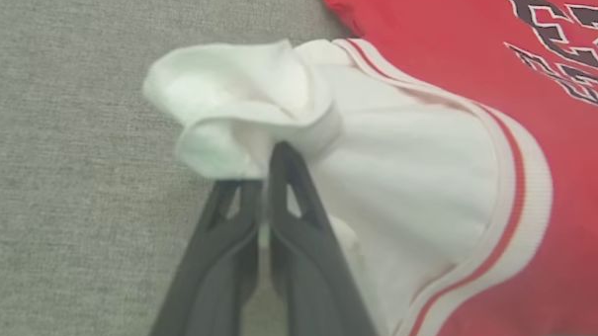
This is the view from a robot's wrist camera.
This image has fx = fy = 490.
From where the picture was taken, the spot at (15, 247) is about 16.1 centimeters away.
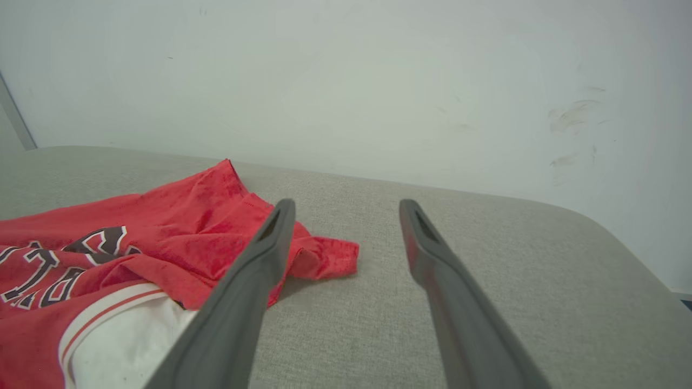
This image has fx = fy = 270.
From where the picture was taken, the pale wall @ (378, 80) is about 52.0 centimeters away.
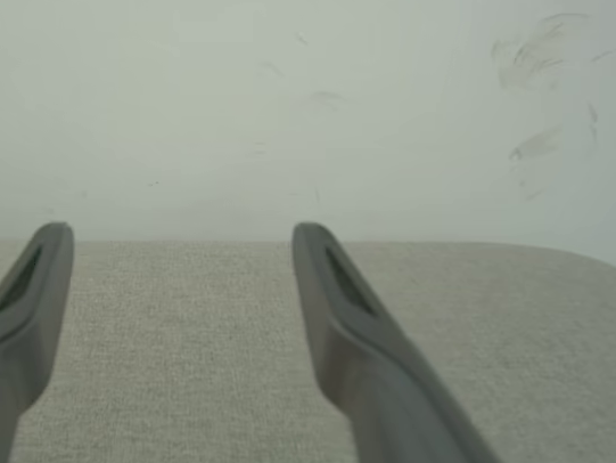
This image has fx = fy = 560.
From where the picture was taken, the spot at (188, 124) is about 51.2 centimeters away.
